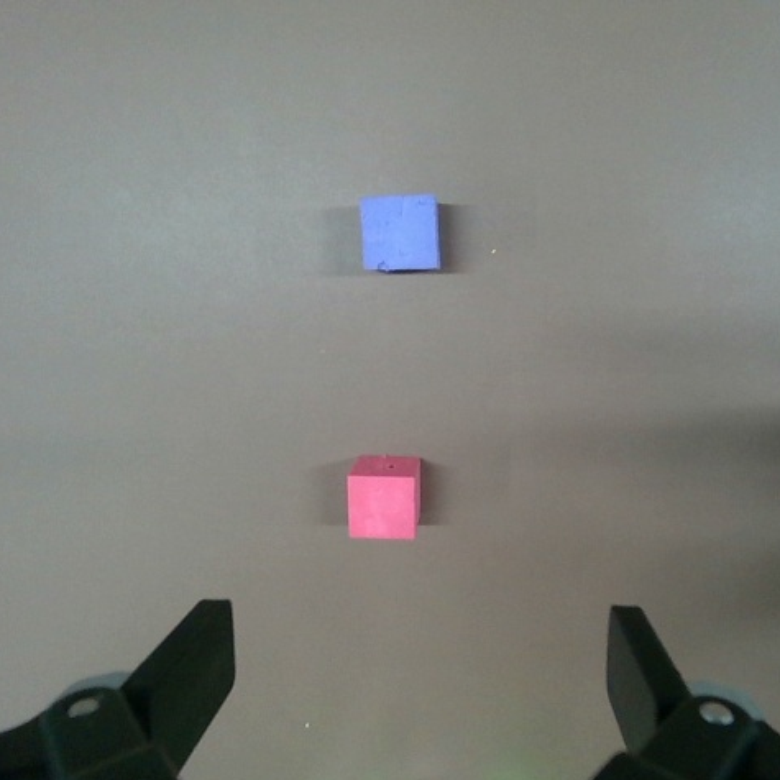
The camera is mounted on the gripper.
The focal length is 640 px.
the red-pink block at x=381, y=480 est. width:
6.3 centimeters
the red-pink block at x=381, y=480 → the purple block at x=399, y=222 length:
22.0 centimeters
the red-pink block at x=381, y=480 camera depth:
56.1 centimeters
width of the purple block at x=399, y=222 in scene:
6.0 centimeters
